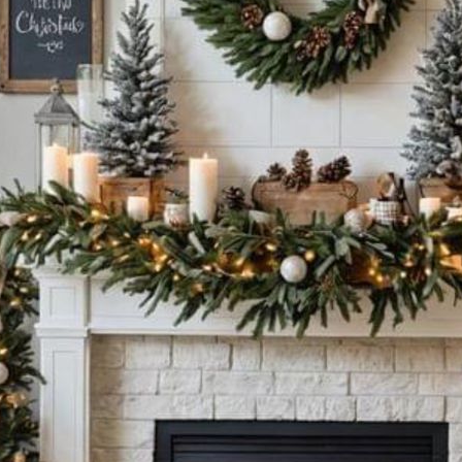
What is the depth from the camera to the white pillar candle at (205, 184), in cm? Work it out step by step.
Edges: (203, 154), (203, 221)
True span across the view ≈ 21.3 cm
Span in the image = 221 − 154 = 67 px
Focal length ≈ 1150 px
Depth = focal length × true span ÷ span in the image = 1150 × 21.3 ÷ 67 = 365.6 cm
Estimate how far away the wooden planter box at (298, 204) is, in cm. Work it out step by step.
Edges: (251, 200), (357, 203)
True span across the view ≈ 34.5 cm
Span in the image = √((357 − 251)² + (203 − 200)²) = 106 px
Depth = focal length × true span ÷ span in the image = 1150 × 34.5 ÷ 106 = 374.3 cm
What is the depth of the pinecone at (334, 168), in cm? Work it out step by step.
Edges: (317, 181), (350, 163)
True span across the view ≈ 12.1 cm
Span in the image = √((350 − 317)² + (181 − 163)²) = 38 px
Depth = focal length × true span ÷ span in the image = 1150 × 12.1 ÷ 38 = 366.2 cm
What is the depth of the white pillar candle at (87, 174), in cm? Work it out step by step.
Edges: (85, 151), (87, 201)
True span across the view ≈ 15.9 cm
Span in the image = √((87 − 85)² + (201 − 151)²) = 50 px
Depth = focal length × true span ÷ span in the image = 1150 × 15.9 ÷ 50 = 365.7 cm
